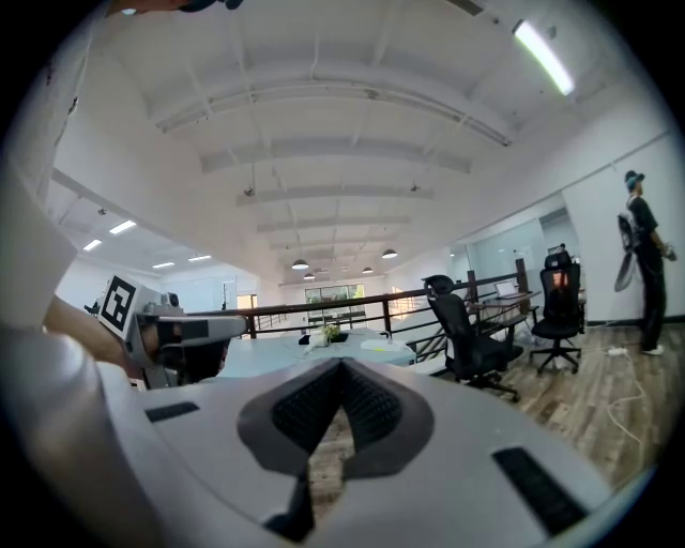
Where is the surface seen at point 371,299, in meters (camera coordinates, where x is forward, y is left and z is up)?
(1.660, -0.279, -0.238)

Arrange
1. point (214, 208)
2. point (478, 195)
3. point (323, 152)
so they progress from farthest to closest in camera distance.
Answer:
point (214, 208) > point (478, 195) > point (323, 152)

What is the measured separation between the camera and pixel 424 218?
499.7cm

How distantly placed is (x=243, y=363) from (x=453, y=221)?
16.769 ft

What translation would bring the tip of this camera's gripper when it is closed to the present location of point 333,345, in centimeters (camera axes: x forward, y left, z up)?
(86.0, 6.7, -37.9)

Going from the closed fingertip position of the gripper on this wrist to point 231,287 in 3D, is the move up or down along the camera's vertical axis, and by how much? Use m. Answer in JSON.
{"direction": "down", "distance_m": 0.369}

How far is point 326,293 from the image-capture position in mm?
7785

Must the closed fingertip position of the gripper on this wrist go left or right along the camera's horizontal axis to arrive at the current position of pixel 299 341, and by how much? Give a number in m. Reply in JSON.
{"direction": "left", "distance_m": 0.306}

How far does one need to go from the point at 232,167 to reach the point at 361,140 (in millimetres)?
2393

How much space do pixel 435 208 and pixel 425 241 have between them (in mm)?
1179

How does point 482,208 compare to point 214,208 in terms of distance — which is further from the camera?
point 214,208

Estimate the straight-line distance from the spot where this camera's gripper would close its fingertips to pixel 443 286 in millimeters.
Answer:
1180

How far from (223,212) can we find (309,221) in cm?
263.7

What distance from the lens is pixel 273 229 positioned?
4.983 m

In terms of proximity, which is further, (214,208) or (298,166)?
(214,208)

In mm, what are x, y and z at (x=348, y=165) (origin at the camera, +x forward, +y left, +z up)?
(3073, -69, 2385)

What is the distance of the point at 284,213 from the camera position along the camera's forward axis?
4.588m

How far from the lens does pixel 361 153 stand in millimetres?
2559

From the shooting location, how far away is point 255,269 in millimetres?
5457

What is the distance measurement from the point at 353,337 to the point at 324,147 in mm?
3087

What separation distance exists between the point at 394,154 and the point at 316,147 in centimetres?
148.8

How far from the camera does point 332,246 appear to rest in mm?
6938

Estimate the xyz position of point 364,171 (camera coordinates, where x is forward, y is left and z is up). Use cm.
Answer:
(333.2, -44.3, 241.0)

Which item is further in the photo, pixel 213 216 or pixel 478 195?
pixel 213 216

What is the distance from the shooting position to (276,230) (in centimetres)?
505.3

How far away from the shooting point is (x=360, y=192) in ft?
13.068

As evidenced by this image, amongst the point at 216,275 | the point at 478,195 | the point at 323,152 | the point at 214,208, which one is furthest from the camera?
the point at 216,275
